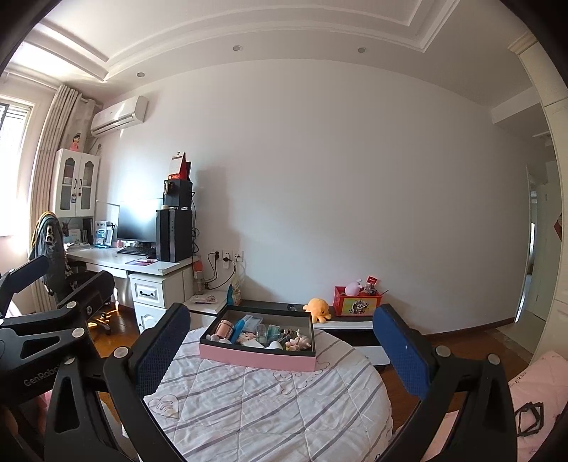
- range to the spot at pixel x=291, y=359: 1.5 feet
- range to the spot at pixel x=239, y=136: 5.3 feet
- range to the spot at pixel x=91, y=254: 4.5 feet
- range to the spot at pixel x=260, y=159: 5.3 feet
- range to the spot at pixel x=215, y=245: 5.6 feet
- range to the spot at pixel x=216, y=365: 1.5 feet
